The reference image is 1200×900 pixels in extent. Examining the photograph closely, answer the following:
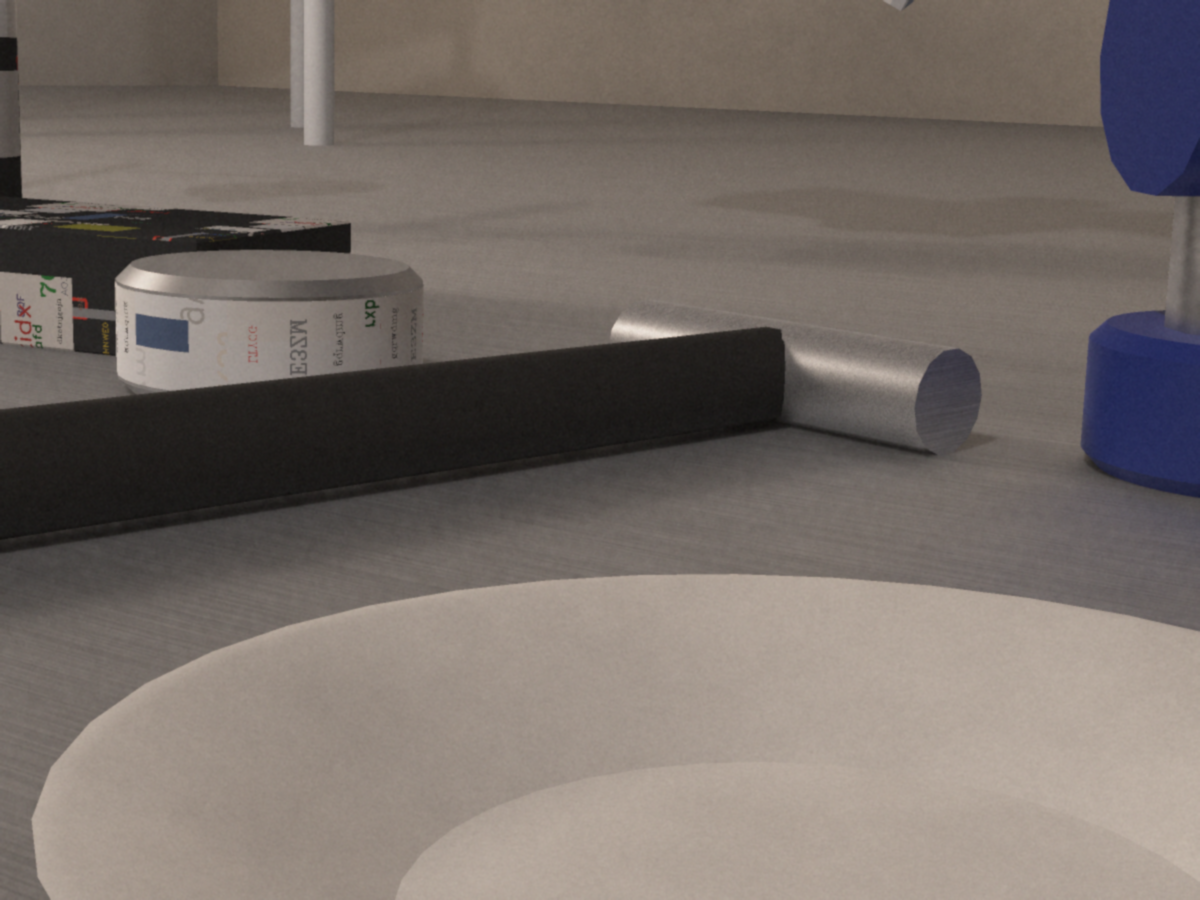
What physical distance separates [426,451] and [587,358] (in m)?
0.06

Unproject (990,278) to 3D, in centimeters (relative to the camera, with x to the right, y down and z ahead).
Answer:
(17.6, -7.7, 89.2)

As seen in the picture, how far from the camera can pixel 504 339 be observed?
0.67m

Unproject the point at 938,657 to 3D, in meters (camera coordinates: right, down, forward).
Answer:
(0.048, 0.029, 0.280)

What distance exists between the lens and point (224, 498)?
409mm

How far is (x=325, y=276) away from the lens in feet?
1.74

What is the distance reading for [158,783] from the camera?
0.714ft

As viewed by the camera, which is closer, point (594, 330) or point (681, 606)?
point (681, 606)

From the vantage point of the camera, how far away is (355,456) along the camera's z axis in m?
0.42

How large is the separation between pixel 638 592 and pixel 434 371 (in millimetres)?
165

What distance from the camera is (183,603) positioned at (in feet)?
1.14

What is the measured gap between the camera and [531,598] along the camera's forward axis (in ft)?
0.94

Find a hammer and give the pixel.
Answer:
[473, 415]

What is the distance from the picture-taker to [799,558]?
389 millimetres

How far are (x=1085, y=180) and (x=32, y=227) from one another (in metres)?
1.19

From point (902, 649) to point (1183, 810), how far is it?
0.05 m

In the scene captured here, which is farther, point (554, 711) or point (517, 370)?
point (517, 370)

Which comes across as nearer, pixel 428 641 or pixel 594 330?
pixel 428 641
